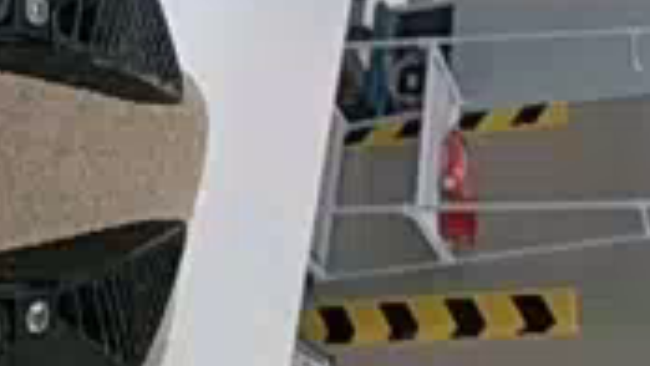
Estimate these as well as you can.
Operator: i need the depth for the spot at pixel column 442, row 300
In cm, please. Round it. Spell it out.
Robot: Two hundred twenty-two centimetres
Operator: i need the depth for the spot at pixel column 521, row 214
In cm, please. Round it. Spell it out.
Robot: Two hundred twenty-four centimetres
Operator: i need the depth for the spot at pixel column 562, row 360
In cm, please. Round it. Spell it out.
Robot: Two hundred thirty-one centimetres
Operator: i need the depth for the spot at pixel column 412, row 349
In cm, please. Round it. Spell it out.
Robot: Two hundred thirty-nine centimetres
Operator: i need the depth for the spot at pixel column 435, row 237
In cm, please. Round it. Spell it out.
Robot: Two hundred seven centimetres
Operator: i need the depth for the spot at pixel column 442, row 65
In cm, please. Round it. Spell it out.
Robot: Two hundred twenty-four centimetres
Operator: Camera-to-spot at pixel column 468, row 20 range? In cm, please. Round it. Spell it out.
Robot: Two hundred seventy-three centimetres
